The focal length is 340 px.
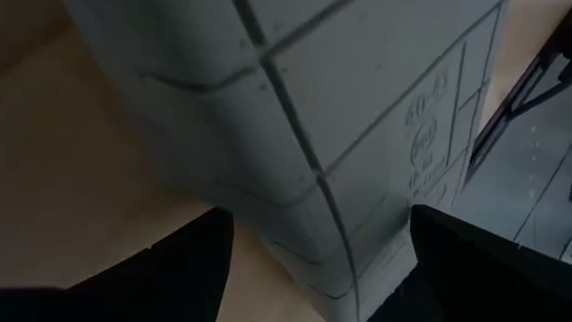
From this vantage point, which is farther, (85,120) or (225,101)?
(85,120)

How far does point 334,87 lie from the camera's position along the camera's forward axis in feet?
0.21

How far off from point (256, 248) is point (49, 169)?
7.5 centimetres

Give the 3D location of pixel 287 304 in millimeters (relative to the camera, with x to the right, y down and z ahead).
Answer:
(1, 68, 159)

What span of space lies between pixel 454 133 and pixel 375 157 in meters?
0.04

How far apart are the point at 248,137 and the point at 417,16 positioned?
4.5 centimetres

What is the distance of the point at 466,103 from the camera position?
0.11 m

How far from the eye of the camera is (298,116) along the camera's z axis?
6.2 centimetres

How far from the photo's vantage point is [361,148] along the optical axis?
0.260 ft

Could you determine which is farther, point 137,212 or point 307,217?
point 137,212

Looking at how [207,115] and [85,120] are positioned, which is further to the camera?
[85,120]

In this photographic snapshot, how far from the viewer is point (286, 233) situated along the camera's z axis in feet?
0.27

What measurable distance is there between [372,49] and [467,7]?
36 millimetres

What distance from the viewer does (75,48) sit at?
3.27 inches

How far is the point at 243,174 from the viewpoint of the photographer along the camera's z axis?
0.07m

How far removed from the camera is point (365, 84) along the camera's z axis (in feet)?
0.23

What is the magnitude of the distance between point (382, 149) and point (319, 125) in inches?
1.04

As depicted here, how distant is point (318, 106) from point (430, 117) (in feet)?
0.15

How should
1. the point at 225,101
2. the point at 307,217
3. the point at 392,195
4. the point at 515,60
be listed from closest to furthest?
the point at 225,101 < the point at 307,217 < the point at 392,195 < the point at 515,60

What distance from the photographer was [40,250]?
0.309 feet

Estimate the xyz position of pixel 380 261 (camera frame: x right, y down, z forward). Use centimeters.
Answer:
(3.2, 3.5, 11.6)

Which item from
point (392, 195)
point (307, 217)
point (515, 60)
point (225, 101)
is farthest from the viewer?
point (515, 60)

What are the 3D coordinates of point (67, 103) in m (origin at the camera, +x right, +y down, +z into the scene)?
(-0.056, -0.015, 0.087)
